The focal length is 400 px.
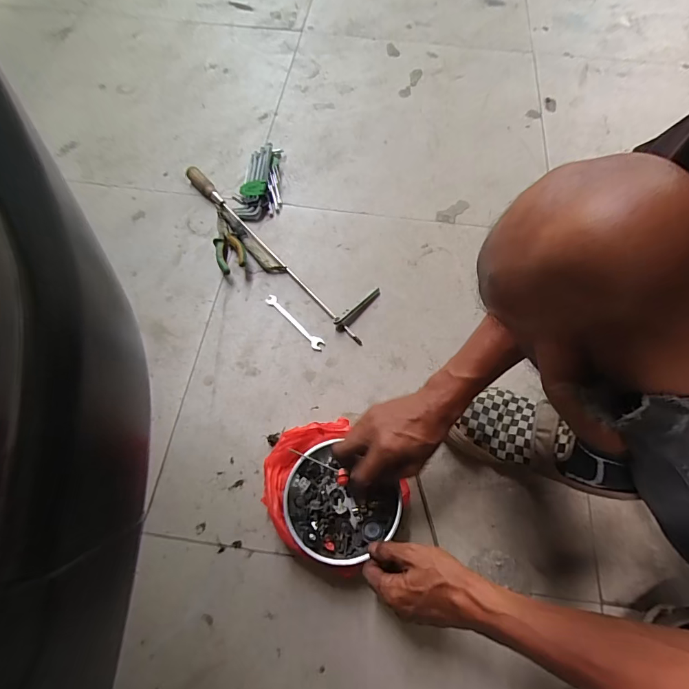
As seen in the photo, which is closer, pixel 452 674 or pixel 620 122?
pixel 452 674

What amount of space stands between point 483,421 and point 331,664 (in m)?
0.350

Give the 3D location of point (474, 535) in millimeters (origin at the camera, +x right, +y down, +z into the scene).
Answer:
(174, 255, 531)

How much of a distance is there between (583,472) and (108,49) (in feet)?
4.287

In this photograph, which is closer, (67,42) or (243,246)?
(243,246)

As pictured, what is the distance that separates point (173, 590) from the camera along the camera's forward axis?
0.495 meters

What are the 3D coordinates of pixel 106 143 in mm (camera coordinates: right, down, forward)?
(-500, -423, 834)

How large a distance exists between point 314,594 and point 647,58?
136.8cm

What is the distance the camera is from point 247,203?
0.745 m

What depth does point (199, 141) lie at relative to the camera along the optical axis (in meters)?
0.838

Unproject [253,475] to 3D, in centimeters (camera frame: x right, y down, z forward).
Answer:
(-12.9, 18.5, 55.9)

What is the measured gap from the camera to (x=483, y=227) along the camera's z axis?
0.734 m

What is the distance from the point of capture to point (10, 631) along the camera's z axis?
0.176m

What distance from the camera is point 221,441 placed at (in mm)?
578

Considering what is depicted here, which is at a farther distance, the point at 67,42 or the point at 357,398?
the point at 67,42

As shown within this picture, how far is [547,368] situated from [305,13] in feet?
3.970

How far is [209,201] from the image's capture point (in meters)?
0.768

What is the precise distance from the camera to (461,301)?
2.218 ft

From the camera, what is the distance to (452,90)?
910 millimetres

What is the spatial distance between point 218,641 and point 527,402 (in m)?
0.505

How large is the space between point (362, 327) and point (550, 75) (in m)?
0.822

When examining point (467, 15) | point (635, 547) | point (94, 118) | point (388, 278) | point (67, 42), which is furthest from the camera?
point (467, 15)

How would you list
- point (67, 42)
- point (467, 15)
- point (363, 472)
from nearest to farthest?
1. point (363, 472)
2. point (67, 42)
3. point (467, 15)
